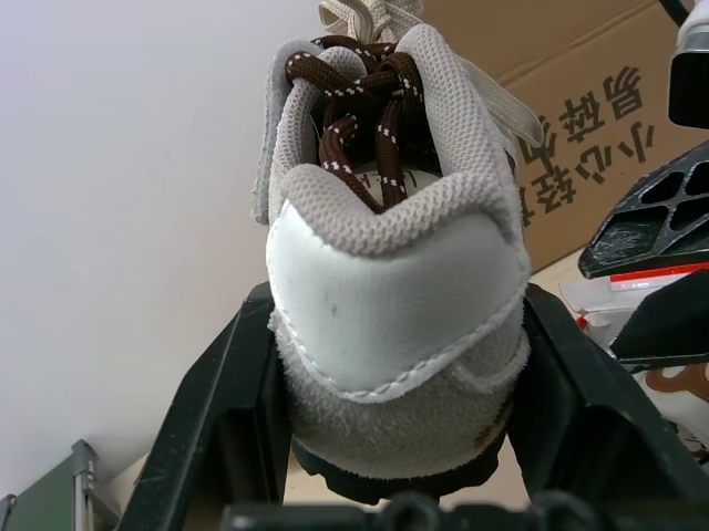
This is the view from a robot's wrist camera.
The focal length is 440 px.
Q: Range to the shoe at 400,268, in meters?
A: It's roughly 0.055 m from the lens.
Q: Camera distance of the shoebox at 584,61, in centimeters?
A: Around 45.2 cm.
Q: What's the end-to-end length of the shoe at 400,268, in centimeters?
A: Probably 8.5 cm.
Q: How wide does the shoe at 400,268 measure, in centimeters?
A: Close to 3.8 cm.
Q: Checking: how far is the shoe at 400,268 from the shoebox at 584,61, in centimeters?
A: Close to 51.0 cm.
